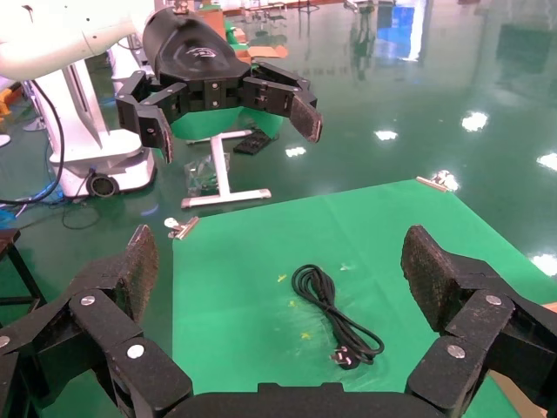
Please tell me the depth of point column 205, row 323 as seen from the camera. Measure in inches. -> 22.3 in.
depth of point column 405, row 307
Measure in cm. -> 60.1 cm.
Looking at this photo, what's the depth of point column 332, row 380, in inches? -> 19.4 in.
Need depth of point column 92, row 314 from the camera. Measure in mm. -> 89 mm.
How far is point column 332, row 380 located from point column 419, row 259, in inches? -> 16.2 in.
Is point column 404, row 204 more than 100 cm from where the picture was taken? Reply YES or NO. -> NO.
